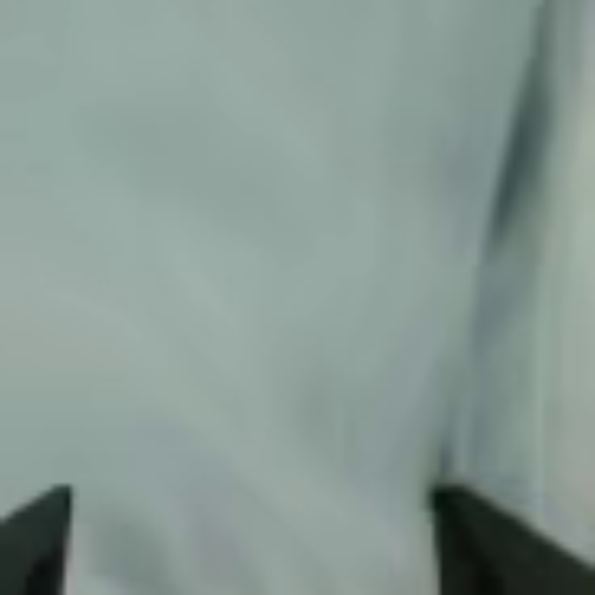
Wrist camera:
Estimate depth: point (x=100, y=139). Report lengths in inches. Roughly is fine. 9 in
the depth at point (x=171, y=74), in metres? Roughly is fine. 0.21 m
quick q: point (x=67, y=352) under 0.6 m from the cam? yes
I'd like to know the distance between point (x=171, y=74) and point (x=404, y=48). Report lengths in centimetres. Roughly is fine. 4 cm
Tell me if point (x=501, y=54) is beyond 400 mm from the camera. no
